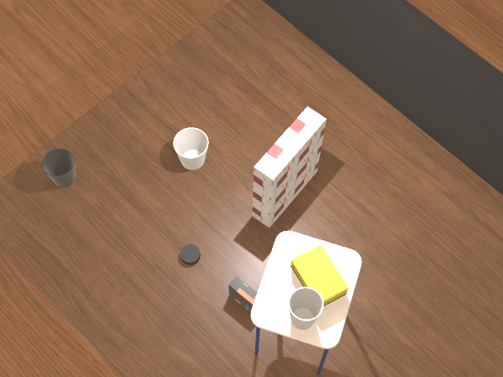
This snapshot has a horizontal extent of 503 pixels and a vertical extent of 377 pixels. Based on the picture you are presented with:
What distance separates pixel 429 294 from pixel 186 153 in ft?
2.307

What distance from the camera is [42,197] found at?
212.5 centimetres

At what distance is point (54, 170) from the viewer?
214.0 cm

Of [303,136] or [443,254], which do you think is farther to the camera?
[443,254]

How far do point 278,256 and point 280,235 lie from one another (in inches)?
1.90

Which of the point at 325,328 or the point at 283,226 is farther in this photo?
the point at 283,226

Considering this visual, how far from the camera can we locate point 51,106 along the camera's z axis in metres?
3.341

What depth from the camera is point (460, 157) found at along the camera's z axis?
7.140 ft

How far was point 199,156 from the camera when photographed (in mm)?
2085

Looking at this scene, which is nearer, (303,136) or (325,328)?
(325,328)

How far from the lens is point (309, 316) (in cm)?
169.9

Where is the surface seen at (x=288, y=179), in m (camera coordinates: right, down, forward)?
(0.085, -0.021, 1.963)

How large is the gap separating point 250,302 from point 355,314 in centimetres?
25.9

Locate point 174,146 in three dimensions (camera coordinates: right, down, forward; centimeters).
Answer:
(-19.0, -10.4, 209.4)

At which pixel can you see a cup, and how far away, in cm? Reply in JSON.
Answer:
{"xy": [191, 148], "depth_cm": 218.2}

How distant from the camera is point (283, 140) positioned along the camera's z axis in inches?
74.89

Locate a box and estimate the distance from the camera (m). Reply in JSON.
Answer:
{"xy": [242, 293], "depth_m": 1.947}

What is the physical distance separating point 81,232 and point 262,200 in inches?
18.25

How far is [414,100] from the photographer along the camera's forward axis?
2158 mm
